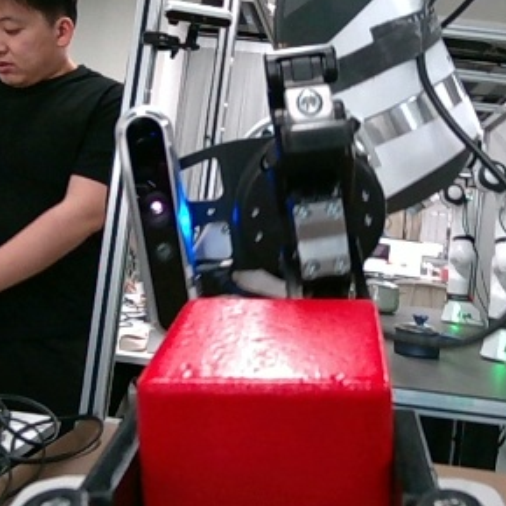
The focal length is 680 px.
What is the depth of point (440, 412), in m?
1.799
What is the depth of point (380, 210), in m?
0.302
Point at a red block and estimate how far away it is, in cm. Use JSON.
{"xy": [263, 394], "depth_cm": 13.1}
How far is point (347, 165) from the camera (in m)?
0.267
